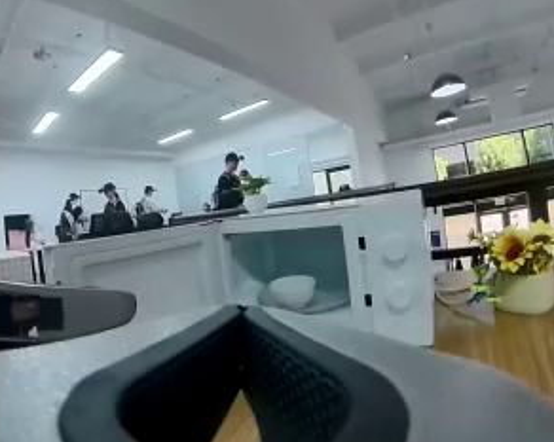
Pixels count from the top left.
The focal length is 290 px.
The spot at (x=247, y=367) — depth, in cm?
The camera is 10.8 cm from the spot at (x=247, y=367).
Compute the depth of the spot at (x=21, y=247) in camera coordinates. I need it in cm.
Close to 299.7 cm.
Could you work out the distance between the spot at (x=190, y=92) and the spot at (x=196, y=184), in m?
Around 1.913 m, point to point.
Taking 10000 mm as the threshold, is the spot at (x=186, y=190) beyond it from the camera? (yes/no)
no
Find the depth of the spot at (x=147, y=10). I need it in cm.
Estimated at 124.5 cm.
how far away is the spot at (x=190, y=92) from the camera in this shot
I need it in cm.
Maybe 454.6 cm.
